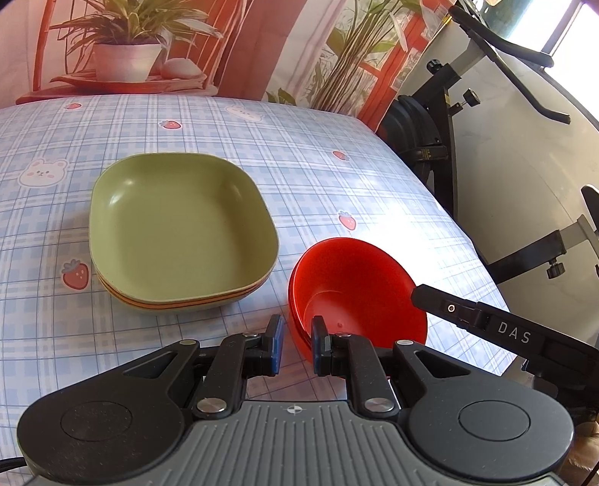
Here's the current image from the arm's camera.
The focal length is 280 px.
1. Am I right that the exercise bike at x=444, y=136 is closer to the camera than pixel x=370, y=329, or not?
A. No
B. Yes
A
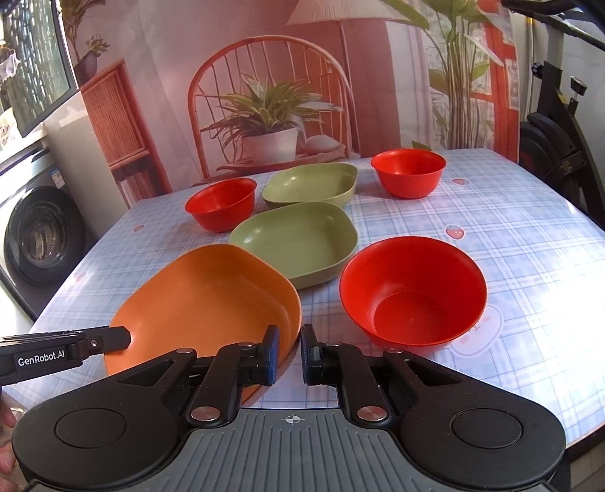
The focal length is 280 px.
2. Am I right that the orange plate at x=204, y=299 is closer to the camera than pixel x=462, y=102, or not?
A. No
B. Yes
B
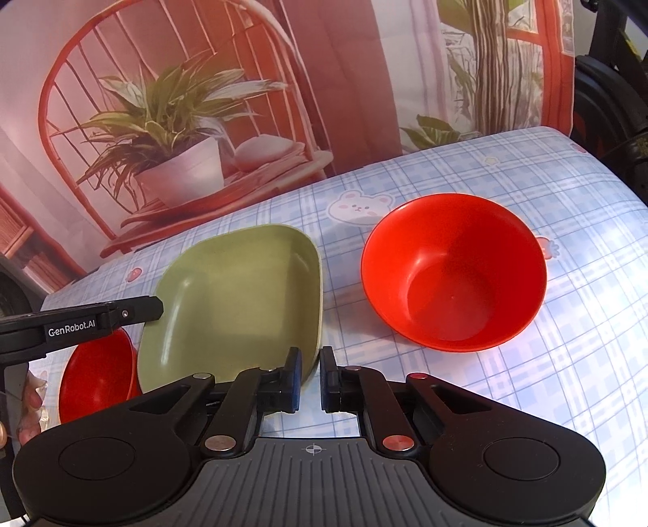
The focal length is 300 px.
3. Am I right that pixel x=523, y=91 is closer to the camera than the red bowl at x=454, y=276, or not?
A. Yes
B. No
B
